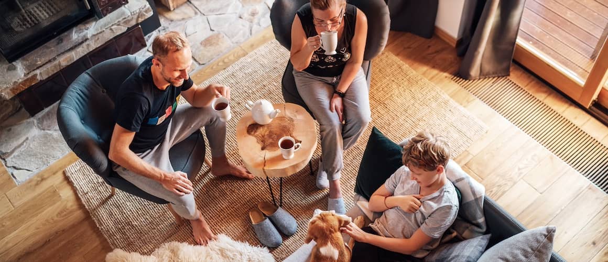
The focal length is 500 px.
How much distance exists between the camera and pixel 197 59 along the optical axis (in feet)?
10.7

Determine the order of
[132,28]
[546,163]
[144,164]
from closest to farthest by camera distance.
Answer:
[144,164], [546,163], [132,28]

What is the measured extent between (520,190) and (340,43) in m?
1.22

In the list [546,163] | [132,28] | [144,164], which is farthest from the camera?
[132,28]

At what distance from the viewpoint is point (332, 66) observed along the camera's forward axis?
2369 mm

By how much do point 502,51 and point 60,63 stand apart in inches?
101

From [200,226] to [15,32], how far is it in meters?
1.55

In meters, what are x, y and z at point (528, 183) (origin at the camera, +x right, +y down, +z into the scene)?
(1.16, 0.27, 2.59)

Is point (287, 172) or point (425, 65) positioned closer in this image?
point (287, 172)

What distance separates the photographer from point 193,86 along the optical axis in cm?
224

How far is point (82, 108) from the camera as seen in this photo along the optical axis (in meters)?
2.06

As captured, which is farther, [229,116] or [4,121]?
[4,121]

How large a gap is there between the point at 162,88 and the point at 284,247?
956 mm

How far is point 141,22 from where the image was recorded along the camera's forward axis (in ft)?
10.6

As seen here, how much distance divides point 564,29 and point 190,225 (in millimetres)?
2341

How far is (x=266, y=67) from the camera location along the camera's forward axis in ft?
10.4

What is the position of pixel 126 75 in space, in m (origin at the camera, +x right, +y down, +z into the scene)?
(-0.77, -0.24, 2.17)

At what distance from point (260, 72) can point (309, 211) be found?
105cm

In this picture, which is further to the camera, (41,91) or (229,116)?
(41,91)

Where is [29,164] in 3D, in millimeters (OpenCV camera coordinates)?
(-1529, 188, 2785)

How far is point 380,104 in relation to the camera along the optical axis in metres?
2.96

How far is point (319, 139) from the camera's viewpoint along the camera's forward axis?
283cm

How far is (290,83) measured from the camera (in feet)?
8.25
